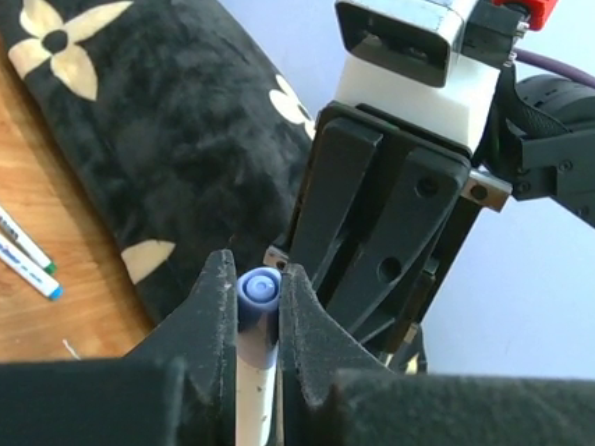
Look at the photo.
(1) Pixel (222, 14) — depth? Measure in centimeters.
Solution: Pixel (222, 14) sits about 60.6 centimeters away.
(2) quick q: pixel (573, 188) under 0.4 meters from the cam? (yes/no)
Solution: yes
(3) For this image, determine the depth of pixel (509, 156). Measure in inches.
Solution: It's 10.9 inches away.
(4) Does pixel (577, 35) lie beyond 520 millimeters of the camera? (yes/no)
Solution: yes
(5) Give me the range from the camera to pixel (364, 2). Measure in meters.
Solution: Approximately 0.177 meters.
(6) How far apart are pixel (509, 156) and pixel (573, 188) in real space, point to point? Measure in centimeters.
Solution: Somewhere around 3.4 centimeters.
